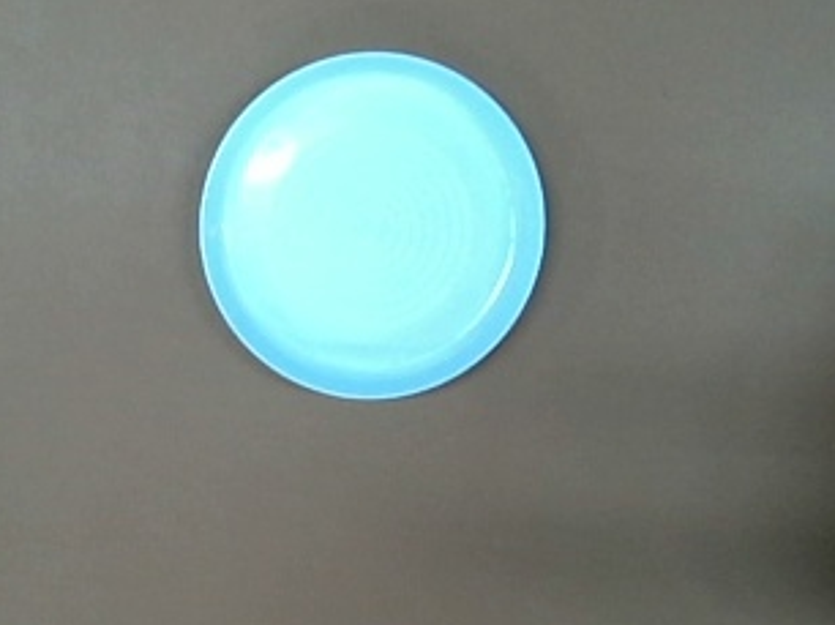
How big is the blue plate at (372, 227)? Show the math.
True size ≈ 18.6 cm
Edge pixels: (200, 226), (547, 226)
Apparent size = 547 − 200 = 347 px
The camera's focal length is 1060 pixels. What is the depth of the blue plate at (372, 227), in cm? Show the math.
Distance from the camera = focal length × true size / apparent size = 1060 × 18.6 / 347 = 56.8 cm
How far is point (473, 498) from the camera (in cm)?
60.3
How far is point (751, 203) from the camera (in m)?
0.567
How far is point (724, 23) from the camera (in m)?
0.554
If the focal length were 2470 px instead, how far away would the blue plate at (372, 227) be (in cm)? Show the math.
Distance from the camera = focal length × true size / apparent size = 2470 × 18.6 / 347 = 132.4 cm
